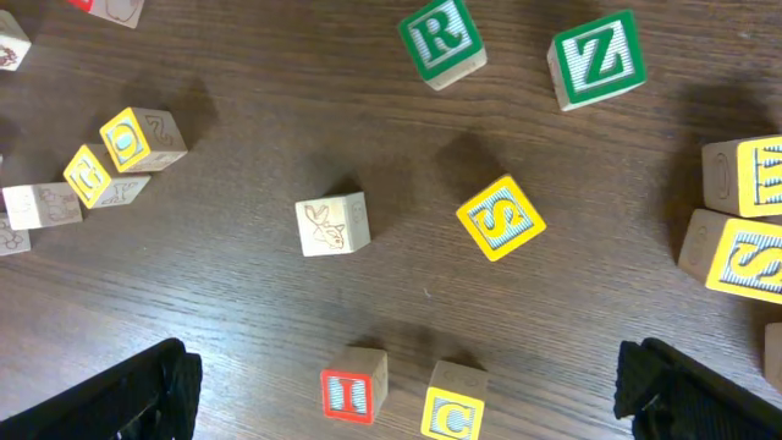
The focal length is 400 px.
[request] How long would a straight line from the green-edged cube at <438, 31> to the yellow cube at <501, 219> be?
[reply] About 0.090 m
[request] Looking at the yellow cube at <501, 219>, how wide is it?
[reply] About 0.029 m
